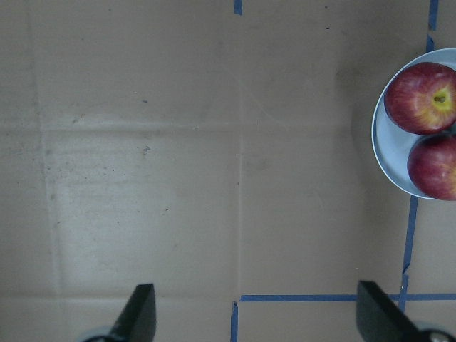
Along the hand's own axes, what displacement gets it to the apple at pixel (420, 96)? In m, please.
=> Right: 0.185 metres, up: 0.117 metres, forward: 0.198 metres
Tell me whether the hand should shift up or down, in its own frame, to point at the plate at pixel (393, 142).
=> Up
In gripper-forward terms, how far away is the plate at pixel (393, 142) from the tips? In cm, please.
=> 26.2 centimetres
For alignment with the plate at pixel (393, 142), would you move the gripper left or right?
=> Right
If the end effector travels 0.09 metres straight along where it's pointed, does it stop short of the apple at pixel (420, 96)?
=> Yes
